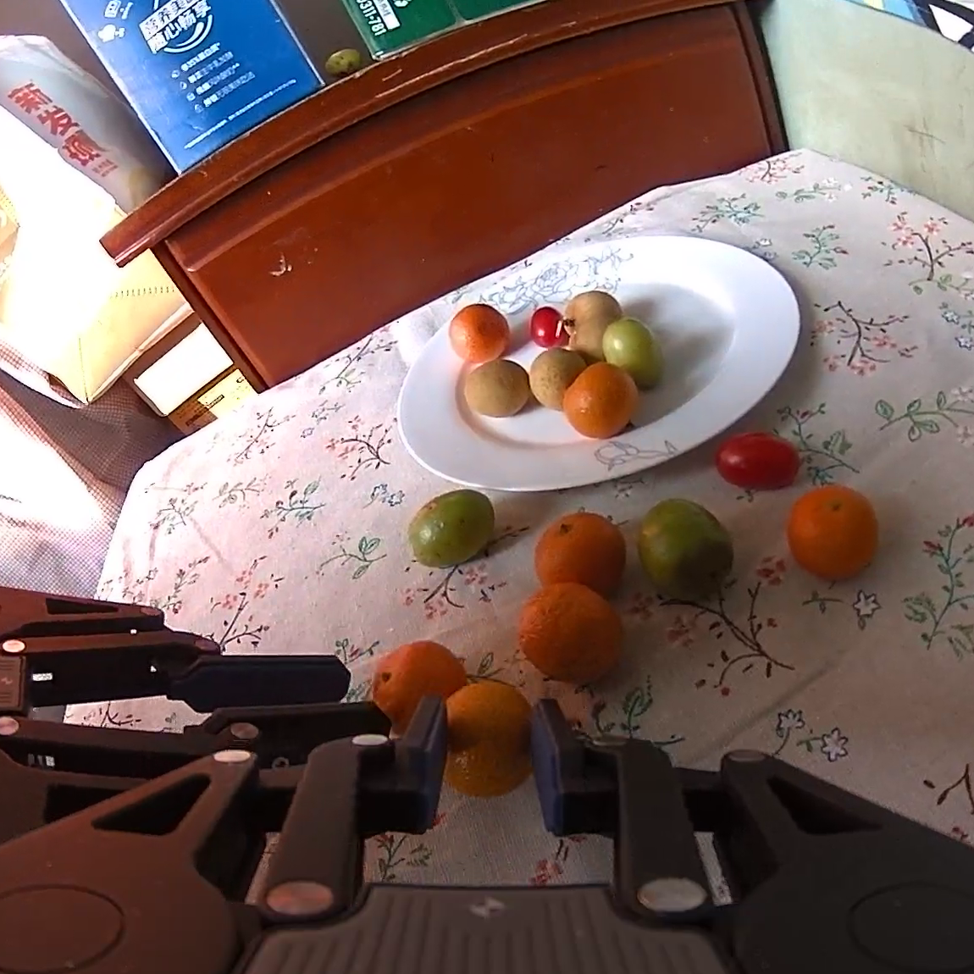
Question: What's the green fruit at <453, 524>'s width? Report lengths in mm.
Answer: 35 mm

Question: Is it the white plate at <722, 310> or the blue box at <204, 69> that's closer to the camera?
Answer: the white plate

